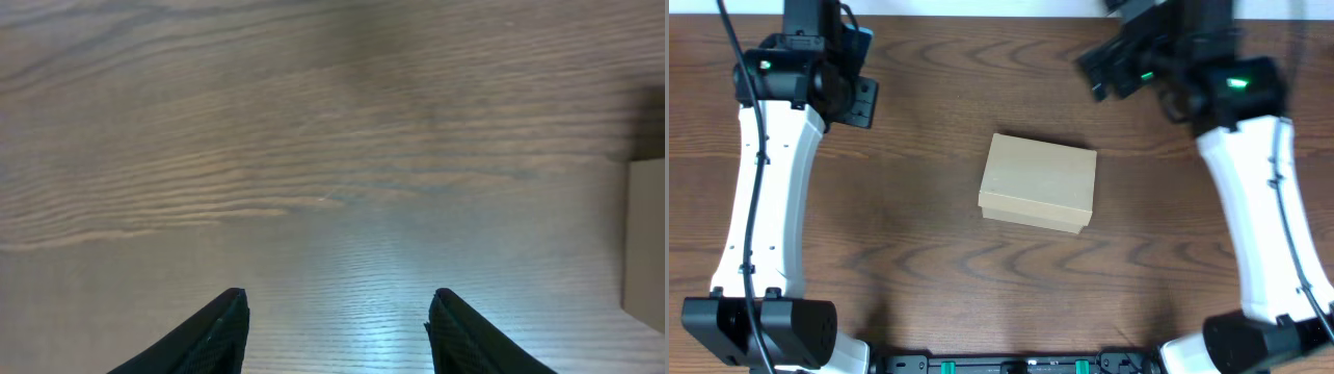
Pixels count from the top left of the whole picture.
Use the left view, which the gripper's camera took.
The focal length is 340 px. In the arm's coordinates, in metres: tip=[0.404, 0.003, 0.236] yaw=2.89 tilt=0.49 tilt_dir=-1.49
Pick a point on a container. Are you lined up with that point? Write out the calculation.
Container: pixel (646, 244)
Spot straight below the gripper: (375, 223)
Error right in the image ≈ 0.222 m
Error up in the image ≈ -0.008 m
Image right, in the arm's axes = (cos(yaw), sin(yaw)) = (cos(2.89), sin(2.89)) = (-0.969, 0.249)
Image up, in the arm's axes = (-sin(yaw), cos(yaw)) = (-0.249, -0.969)
Move = error right × image right + error up × image up = 0.222 × (-0.969, 0.249) + (-0.008) × (-0.249, -0.969) = (-0.213, 0.063) m
New position = tip + move = (0.404, 0.003) + (-0.213, 0.063) = (0.191, 0.066) m
Length of the move = √((-0.213)² + 0.063²) = 0.222 m
Lined up (within 0.02 m)? 0.222 ≥ 0.02, so no
